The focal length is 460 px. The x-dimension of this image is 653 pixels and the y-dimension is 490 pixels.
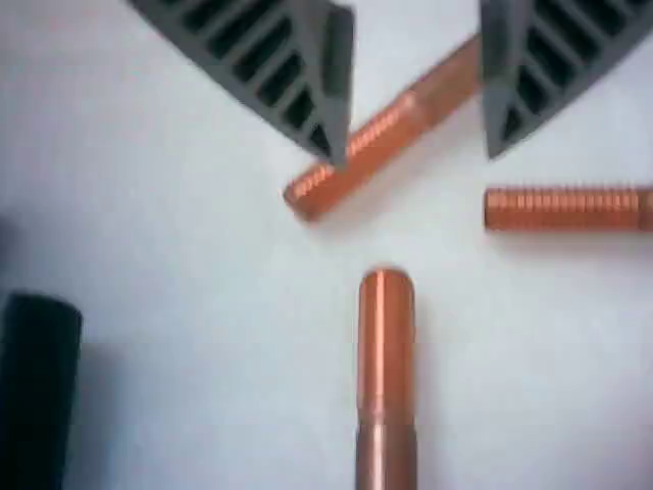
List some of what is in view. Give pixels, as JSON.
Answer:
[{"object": "copper bolt", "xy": [388, 131]}]

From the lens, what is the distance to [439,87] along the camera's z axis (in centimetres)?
15.2

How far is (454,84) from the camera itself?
15.2 centimetres

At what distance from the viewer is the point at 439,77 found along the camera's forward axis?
15.1 centimetres

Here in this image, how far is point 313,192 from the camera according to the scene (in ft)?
0.56

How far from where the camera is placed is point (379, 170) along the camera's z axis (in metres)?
0.17
